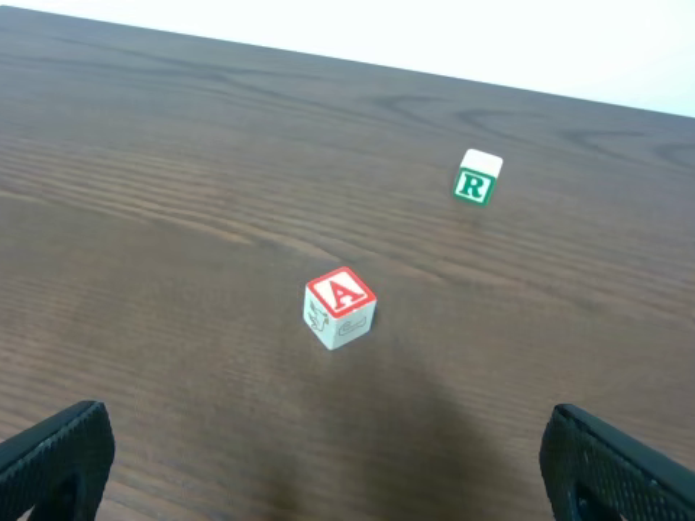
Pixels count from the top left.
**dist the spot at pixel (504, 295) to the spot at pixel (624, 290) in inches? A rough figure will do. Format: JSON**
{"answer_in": 4}

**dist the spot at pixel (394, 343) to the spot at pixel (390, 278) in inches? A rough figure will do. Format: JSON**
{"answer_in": 2}

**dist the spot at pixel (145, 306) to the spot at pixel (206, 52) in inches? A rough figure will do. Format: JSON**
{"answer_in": 15}

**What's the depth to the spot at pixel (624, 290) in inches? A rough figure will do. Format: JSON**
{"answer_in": 13}

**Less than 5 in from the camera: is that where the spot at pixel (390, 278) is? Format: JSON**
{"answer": false}

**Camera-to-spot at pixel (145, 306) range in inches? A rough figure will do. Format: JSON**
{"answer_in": 11}

